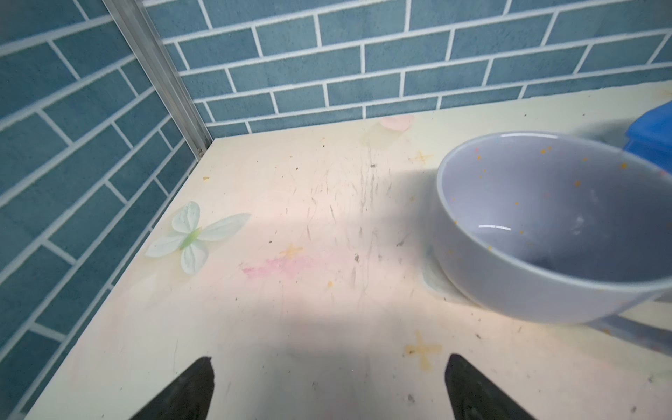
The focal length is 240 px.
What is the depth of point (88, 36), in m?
0.285
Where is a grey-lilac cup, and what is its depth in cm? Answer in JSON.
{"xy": [545, 225], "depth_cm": 17.8}
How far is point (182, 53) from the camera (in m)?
0.369
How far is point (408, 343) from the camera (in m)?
0.161
